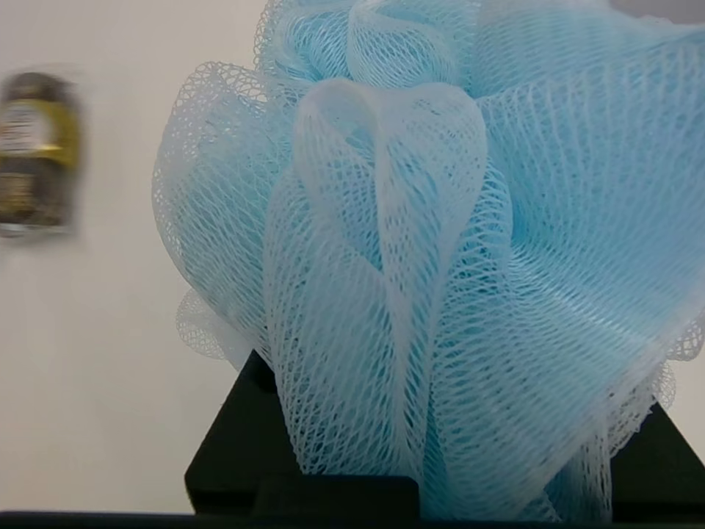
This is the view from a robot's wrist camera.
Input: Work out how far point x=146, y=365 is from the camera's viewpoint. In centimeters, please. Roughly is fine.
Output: 24 centimeters.
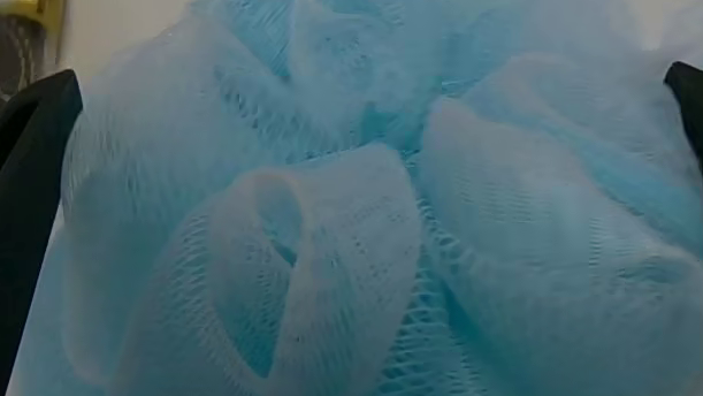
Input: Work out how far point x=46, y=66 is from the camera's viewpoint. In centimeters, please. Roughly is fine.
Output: 24 centimeters.
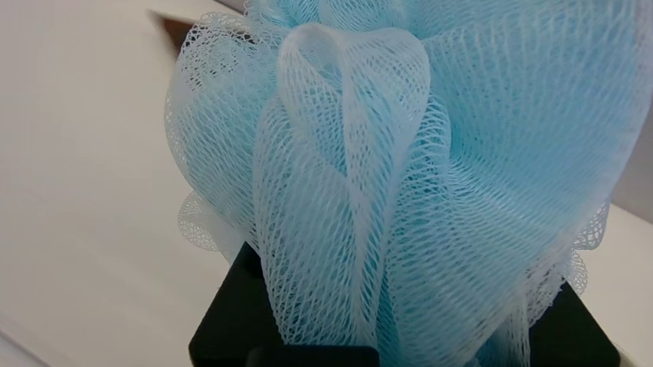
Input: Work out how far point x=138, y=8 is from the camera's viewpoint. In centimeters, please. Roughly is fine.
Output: 36 centimeters.
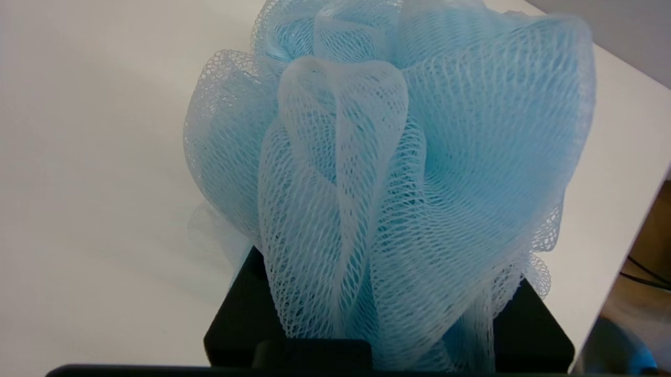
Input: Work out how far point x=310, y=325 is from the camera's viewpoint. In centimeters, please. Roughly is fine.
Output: 8 centimeters.
